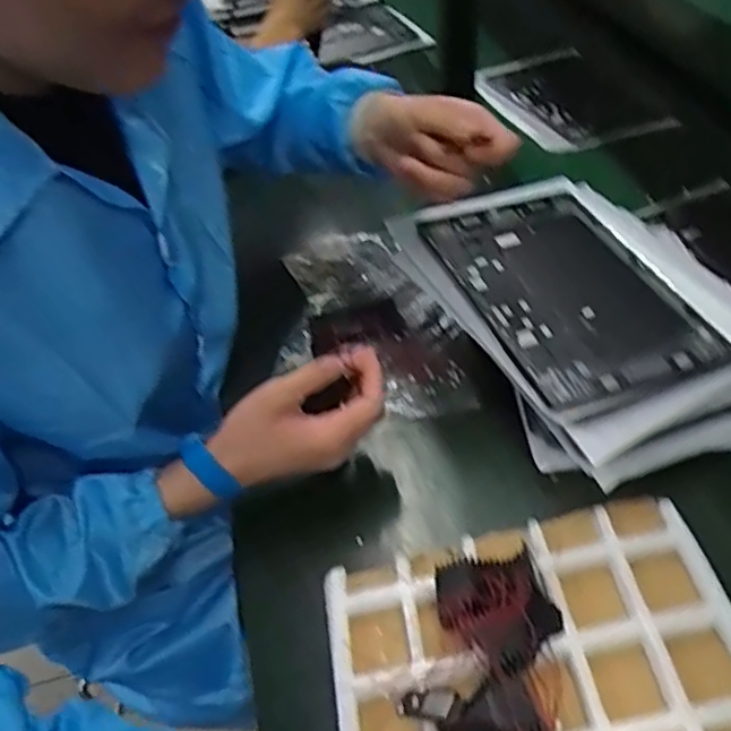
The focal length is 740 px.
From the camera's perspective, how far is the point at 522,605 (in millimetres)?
450

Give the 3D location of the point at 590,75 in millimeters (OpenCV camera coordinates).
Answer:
(357, -461, 1166)

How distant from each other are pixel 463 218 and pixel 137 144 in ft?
1.005

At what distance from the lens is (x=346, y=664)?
18.07 inches

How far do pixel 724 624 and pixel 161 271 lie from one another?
45.2 cm

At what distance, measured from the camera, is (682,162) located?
2.820ft

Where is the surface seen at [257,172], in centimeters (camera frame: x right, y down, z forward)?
(-11.0, -19.7, 76.3)

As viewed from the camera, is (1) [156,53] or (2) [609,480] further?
(2) [609,480]

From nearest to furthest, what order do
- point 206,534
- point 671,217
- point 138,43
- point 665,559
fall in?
point 138,43, point 665,559, point 206,534, point 671,217

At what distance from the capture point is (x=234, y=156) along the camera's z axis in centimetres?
70.6

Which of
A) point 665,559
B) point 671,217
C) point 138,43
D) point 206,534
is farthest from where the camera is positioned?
point 671,217

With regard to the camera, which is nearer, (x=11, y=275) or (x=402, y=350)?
(x=11, y=275)

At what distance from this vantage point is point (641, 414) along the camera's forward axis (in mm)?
536

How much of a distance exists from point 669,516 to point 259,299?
633mm

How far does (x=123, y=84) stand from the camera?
44.9 centimetres

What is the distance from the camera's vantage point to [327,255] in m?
0.823

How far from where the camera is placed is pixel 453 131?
0.514m

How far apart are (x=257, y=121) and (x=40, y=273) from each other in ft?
0.994

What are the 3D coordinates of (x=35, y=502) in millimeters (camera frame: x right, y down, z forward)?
(-245, 102, 558)

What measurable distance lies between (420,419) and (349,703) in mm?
264

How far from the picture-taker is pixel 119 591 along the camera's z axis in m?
0.538

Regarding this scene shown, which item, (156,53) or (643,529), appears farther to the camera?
(643,529)

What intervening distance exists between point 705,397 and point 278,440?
32.0cm
